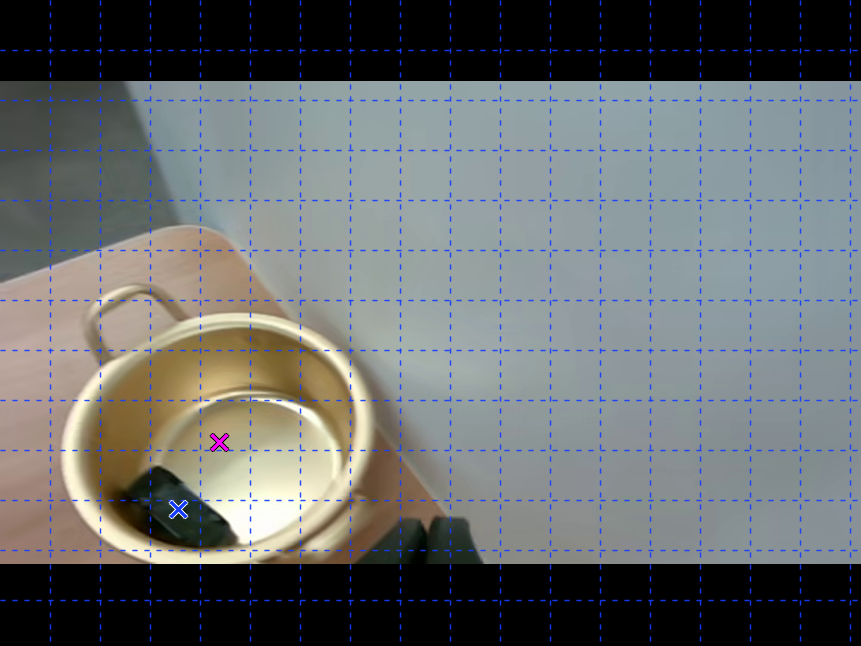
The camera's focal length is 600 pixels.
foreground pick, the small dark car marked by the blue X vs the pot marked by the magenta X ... The small dark car.
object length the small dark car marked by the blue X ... 6 cm.
